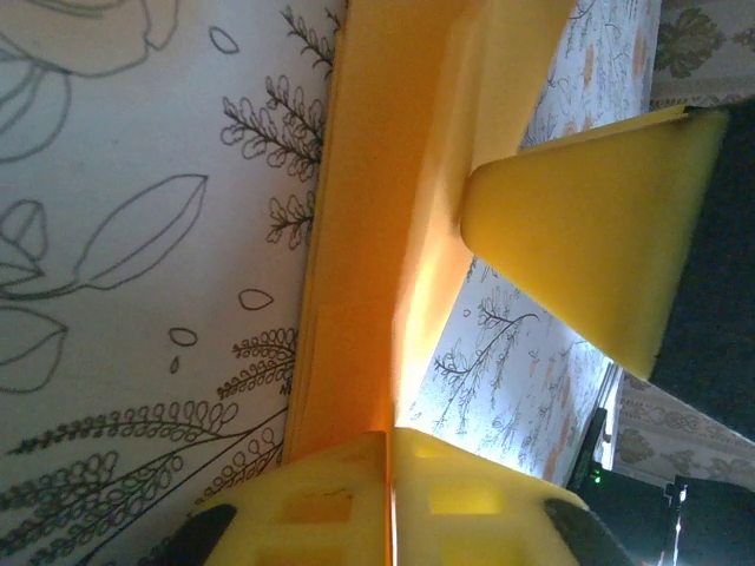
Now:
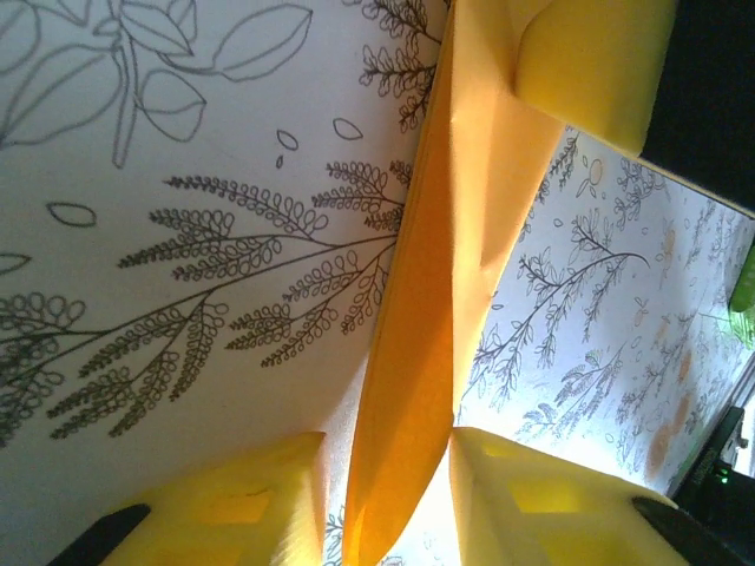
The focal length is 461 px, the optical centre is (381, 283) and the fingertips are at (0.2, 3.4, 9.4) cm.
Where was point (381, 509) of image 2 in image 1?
out of view
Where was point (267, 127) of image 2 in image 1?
[155, 331]
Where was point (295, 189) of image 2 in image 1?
[196, 388]
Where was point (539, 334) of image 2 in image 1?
[453, 423]
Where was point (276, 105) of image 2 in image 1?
[166, 300]
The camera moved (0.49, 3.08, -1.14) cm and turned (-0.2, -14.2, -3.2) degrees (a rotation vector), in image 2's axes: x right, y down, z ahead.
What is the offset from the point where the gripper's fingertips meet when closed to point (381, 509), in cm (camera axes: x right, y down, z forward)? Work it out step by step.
In image 1: out of view, so can't triangulate
Depth by eye ≈ 10.2 cm
Right of the camera = (x − centre x) × depth ÷ focal length = (381 − 381) × 10.2 ÷ 461 = 0.0 cm
Down from the camera = (y − centre y) × depth ÷ focal length = (509 − 283) × 10.2 ÷ 461 = 5.0 cm
Offset = (right, down, depth) − fingertips = (0.0, 5.0, 10.2) − (0.2, 3.4, 9.4) = (-0.2, 1.6, 0.8) cm
Between the fingers? no
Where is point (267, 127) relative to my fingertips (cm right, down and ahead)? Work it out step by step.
In image 1: (155, 331)
Lens distortion: small
Without the rotation = (155, 331) rotated by (0.2, 14.2, 3.2) degrees = (282, 317)
Parallax in y = 317 − 127 = 190 px
Pixels from centre = 317 − 283 = 34 px
Depth = (focal length × move down − pixels from centre × move ahead) ÷ parallax = (461 × 3.08 − 34 × (-1.14)) ÷ 190 = (1419.88 − (-38.76)) ÷ 190 = 1458.64 ÷ 190 = 7.7 cm
Right of the camera = (x − centre x) × depth ÷ focal length = (267 − 381) × 7.7 ÷ 461 = -1.9 cm
Down from the camera = (y − centre y) × depth ÷ focal length = (127 − 283) × 7.7 ÷ 461 = -2.6 cm
Offset = (right, down, depth) − fingertips = (-1.9, -2.6, 7.7) − (0.2, 3.4, 9.4) = (-2.1, -6.0, -1.7) cm
Between the fingers? no
